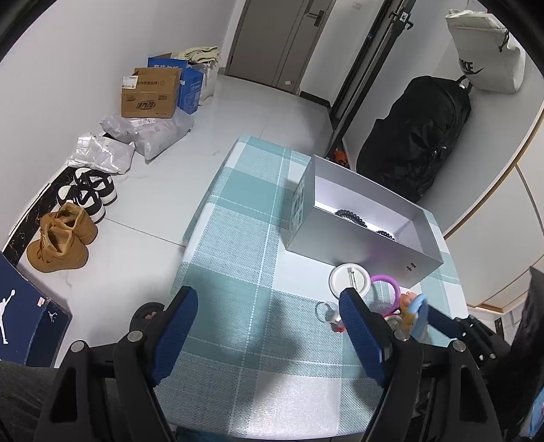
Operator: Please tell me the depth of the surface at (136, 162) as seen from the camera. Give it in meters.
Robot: approx. 0.812 meters
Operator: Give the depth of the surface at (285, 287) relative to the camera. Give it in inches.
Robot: approx. 7.5 inches
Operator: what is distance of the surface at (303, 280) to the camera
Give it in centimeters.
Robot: approx. 20.2 centimeters
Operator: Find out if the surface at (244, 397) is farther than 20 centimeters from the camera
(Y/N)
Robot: N
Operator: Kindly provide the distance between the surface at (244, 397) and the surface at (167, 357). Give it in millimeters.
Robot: approx. 93 millimeters
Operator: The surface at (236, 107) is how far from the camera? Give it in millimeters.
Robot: approx. 1465 millimeters
